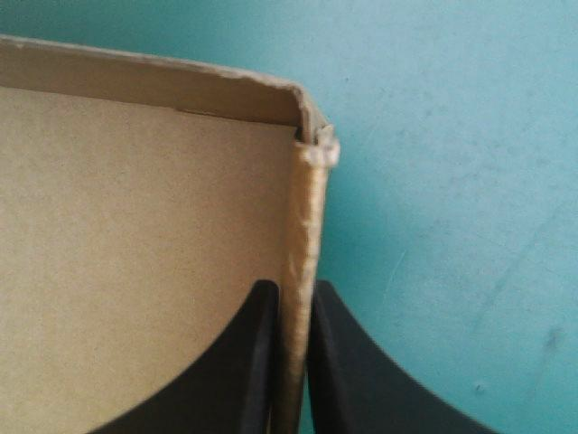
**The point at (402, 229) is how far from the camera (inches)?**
7.4 inches

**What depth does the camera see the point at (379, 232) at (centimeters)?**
18.8 centimeters

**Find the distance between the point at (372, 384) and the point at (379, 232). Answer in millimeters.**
119 millimeters

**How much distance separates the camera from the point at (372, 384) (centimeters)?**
7.3 centimeters

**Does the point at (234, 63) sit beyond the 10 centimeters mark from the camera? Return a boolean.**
true

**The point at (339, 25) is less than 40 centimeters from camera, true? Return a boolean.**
true

